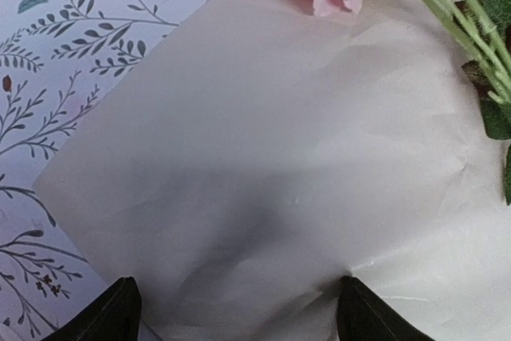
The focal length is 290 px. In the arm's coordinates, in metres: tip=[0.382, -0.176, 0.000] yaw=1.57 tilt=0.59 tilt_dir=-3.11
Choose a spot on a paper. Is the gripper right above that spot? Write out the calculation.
Paper: at (285, 150)
Spot straight below the gripper: (237, 295)
Gap right in the picture: about 0.017 m
Gap up in the picture: about 0.051 m
Picture right, in the arm's axes = (cos(yaw), sin(yaw)) = (cos(1.57), sin(1.57)) = (0.001, 1.000)
Picture up, in the arm's axes = (-sin(yaw), cos(yaw)) = (-1.000, 0.001)
Move = gap right * picture right + gap up * picture up = 0.017 * (0.001, 1.000) + 0.051 * (-1.000, 0.001) = (-0.051, 0.017) m
Goal = tip + move = (0.382, -0.176) + (-0.051, 0.017) = (0.331, -0.159) m
Length of the move = sqrt((-0.051)^2 + 0.017^2) = 0.054 m
Lined up (within 0.02 m)? 0.054 >= 0.02, so no
